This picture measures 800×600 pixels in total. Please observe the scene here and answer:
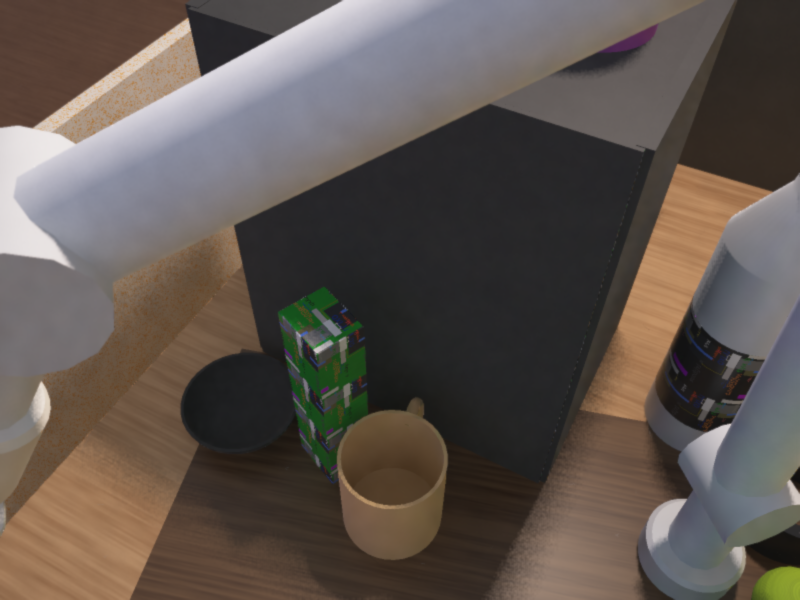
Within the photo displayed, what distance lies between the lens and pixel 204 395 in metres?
0.72

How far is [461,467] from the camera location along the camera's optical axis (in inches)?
26.93

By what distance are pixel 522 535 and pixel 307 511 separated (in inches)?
7.45

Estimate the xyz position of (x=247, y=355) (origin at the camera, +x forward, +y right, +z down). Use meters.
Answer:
(0.728, -0.150, 0.055)

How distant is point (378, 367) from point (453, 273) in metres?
0.17

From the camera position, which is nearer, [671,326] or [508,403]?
[508,403]

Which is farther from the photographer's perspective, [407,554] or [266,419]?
[266,419]

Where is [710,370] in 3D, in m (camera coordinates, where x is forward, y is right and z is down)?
(0.610, 0.256, 0.058)

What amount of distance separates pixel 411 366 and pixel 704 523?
0.26 metres

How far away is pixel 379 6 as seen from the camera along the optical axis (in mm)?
207

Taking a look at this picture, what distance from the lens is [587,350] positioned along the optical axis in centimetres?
52.4

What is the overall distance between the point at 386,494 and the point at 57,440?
0.44 meters

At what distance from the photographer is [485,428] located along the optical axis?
2.149ft

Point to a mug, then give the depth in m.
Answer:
(392, 475), 0.674 m

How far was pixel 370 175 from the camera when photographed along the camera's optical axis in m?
0.51

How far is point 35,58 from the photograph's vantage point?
244.5cm

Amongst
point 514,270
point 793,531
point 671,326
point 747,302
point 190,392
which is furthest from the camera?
point 671,326

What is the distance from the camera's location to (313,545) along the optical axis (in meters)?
0.63
